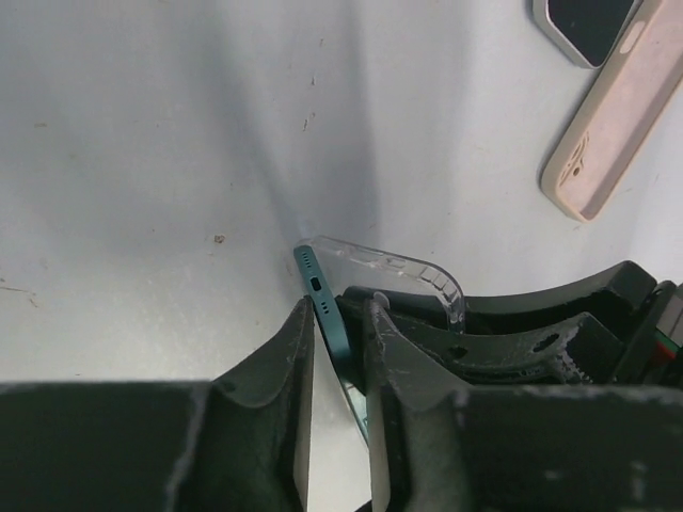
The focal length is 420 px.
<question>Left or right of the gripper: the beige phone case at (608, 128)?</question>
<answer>From what I can see, right.</answer>
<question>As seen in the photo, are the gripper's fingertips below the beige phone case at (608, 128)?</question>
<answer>Yes.</answer>
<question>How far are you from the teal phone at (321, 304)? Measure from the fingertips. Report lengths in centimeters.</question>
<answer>Around 1.6 cm to the teal phone at (321, 304).</answer>
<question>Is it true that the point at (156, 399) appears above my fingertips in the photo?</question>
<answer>No.</answer>
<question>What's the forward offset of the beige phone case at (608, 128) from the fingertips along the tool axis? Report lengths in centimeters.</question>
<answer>Still 15.9 cm.</answer>
